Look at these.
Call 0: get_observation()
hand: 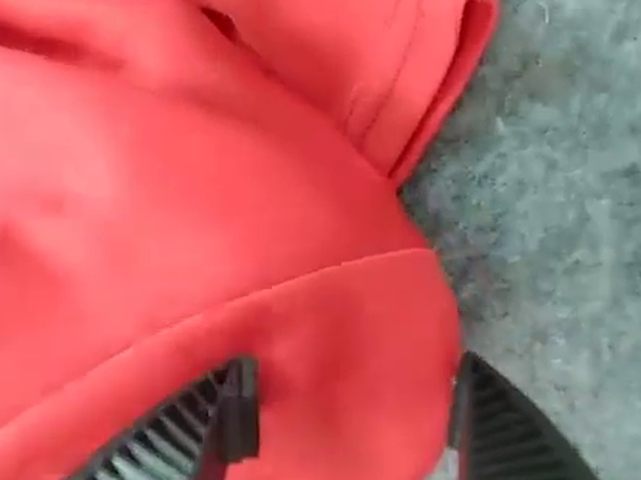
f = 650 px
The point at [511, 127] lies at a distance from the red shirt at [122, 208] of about 101 millimetres.
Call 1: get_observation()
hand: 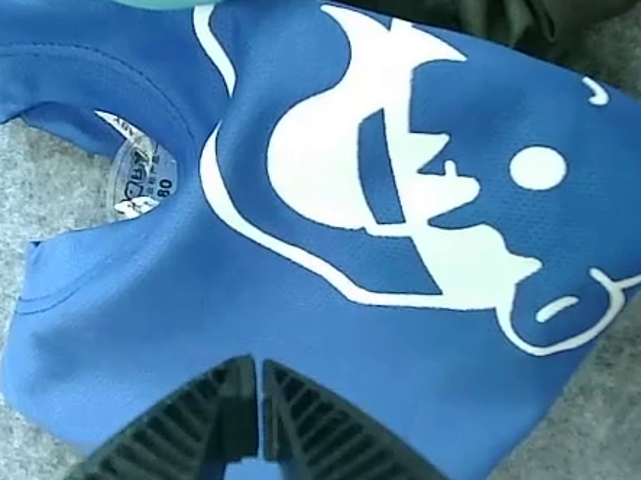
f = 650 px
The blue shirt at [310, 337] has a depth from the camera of 183 millimetres.
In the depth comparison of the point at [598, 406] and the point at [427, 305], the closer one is the point at [427, 305].
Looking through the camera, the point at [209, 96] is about 170 millimetres away.
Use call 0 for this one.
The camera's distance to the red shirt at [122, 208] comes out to 115 millimetres.
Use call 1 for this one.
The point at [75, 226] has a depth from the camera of 234 millimetres.
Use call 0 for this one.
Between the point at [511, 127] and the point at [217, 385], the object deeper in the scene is the point at [511, 127].
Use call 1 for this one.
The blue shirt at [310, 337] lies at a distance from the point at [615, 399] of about 105 millimetres.
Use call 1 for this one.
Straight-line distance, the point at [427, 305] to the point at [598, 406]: 85 millimetres.
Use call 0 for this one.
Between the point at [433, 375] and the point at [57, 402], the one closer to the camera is the point at [57, 402].
